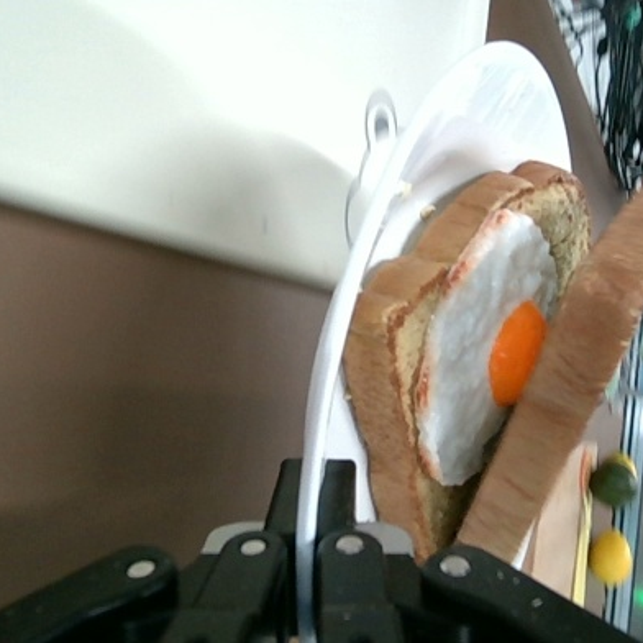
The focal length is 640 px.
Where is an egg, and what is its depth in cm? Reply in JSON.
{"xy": [484, 338], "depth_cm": 18.7}
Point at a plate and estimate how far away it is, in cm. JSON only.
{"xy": [491, 117], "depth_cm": 20.4}
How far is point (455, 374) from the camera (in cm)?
17.9
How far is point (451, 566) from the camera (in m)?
0.108
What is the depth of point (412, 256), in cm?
18.0
